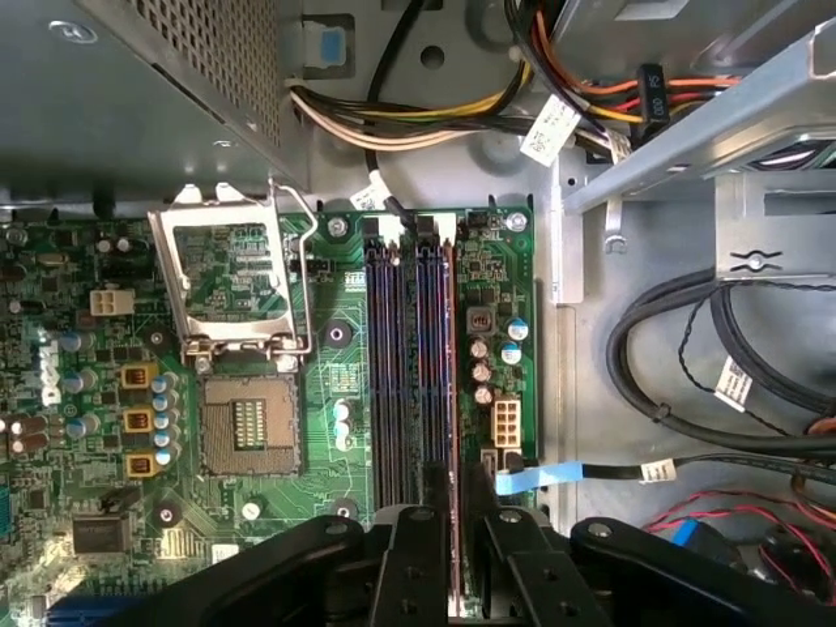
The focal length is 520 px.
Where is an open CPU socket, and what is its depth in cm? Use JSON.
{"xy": [250, 418], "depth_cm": 21.3}
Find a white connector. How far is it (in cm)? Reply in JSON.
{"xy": [506, 421], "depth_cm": 20.2}
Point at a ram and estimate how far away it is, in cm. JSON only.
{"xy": [453, 393], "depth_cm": 19.4}
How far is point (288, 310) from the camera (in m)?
0.198
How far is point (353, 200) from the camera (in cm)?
21.6
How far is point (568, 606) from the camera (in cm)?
7.9
